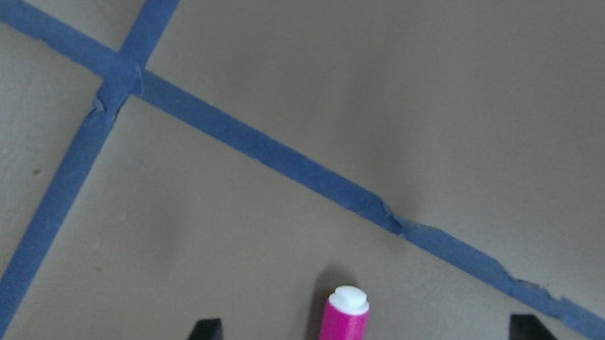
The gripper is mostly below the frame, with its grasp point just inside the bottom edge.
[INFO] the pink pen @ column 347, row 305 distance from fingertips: 1.7cm
